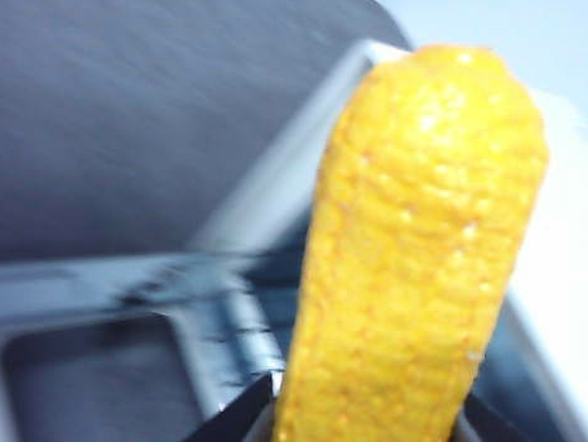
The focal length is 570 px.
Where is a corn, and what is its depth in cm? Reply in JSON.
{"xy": [432, 167], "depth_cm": 8.5}
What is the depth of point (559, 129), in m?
0.35
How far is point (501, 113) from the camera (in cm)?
8.7
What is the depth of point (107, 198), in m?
0.37
